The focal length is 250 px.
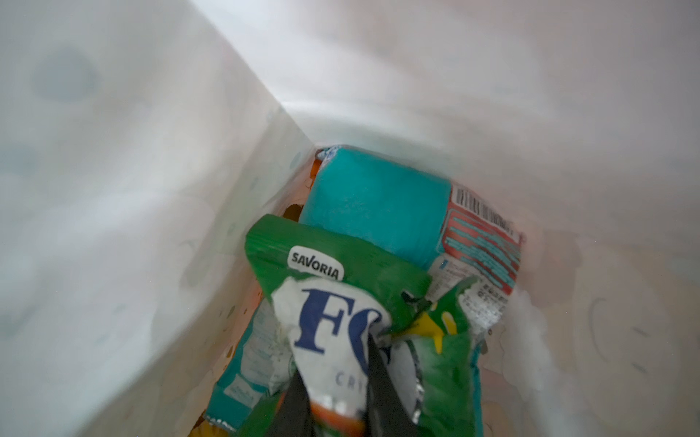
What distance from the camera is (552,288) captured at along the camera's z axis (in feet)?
0.33

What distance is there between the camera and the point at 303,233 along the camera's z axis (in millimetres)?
101

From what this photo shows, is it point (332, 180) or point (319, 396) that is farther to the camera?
point (332, 180)

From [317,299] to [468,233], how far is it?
0.241 feet

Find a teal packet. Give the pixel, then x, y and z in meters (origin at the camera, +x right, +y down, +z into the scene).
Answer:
(374, 204), at (0.016, -0.001, 0.113)

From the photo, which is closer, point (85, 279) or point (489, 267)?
point (85, 279)

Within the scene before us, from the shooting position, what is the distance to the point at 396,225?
0.357 feet

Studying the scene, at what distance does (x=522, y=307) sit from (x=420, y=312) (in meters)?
0.07

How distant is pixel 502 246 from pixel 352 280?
0.242 feet

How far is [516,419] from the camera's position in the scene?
0.11 meters

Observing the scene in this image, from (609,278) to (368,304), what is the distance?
77mm

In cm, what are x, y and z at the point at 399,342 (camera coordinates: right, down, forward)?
(2.0, 4.2, 8.2)

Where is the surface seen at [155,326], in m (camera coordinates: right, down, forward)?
(-0.056, 0.034, 0.074)

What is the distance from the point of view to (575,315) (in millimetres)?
91

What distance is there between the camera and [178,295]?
7.8cm

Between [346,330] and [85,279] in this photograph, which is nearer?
[85,279]

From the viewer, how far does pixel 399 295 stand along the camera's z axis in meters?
0.09

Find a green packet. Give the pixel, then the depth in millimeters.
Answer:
(341,257), 94 millimeters

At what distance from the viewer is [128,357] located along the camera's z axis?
0.226 ft
